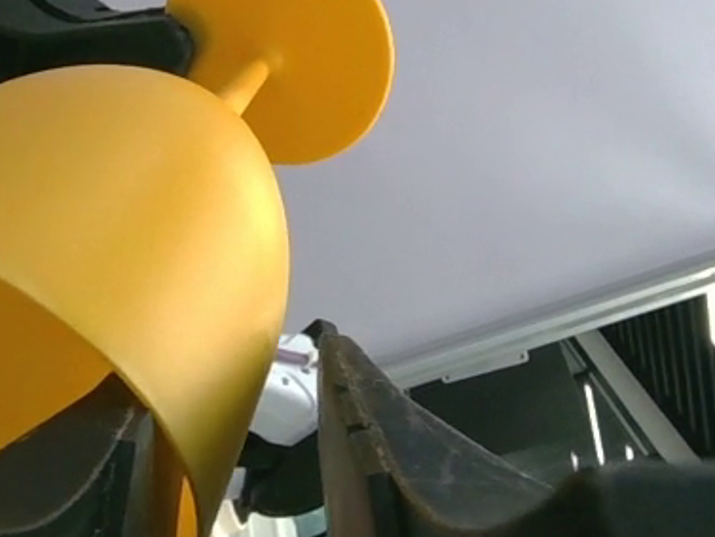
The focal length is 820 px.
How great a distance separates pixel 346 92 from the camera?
0.809ft

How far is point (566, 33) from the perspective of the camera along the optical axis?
0.796 meters

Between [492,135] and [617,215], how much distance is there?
6.89 inches

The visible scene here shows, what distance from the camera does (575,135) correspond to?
0.850 m

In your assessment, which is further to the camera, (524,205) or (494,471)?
(524,205)

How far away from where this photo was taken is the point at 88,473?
0.076m

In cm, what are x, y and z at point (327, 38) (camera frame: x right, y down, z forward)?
(-0.9, -6.8, 24.1)

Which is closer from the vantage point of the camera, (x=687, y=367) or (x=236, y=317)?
(x=236, y=317)

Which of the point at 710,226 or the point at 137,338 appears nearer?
the point at 137,338

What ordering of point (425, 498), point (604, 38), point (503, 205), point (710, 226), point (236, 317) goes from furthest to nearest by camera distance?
point (710, 226) > point (503, 205) > point (604, 38) > point (236, 317) > point (425, 498)

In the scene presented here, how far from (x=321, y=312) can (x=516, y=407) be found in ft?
1.096

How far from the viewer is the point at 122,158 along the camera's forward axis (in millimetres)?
131

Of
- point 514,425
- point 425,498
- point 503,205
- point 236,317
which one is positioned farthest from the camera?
point 514,425

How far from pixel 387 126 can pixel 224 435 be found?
704 millimetres

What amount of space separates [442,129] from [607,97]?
0.548 ft

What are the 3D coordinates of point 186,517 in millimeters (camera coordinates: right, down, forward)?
(-25, 36, 118)

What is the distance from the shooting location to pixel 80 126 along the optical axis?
0.437 feet

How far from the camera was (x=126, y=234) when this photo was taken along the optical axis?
12.1 cm

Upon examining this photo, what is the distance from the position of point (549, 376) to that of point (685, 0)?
0.498m

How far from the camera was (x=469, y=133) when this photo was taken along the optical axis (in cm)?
82.9

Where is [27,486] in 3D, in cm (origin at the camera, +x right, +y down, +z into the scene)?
(-2.9, 1.9, 7.1)

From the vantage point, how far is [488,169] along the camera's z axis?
2.793ft

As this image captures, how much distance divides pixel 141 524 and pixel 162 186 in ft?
0.207
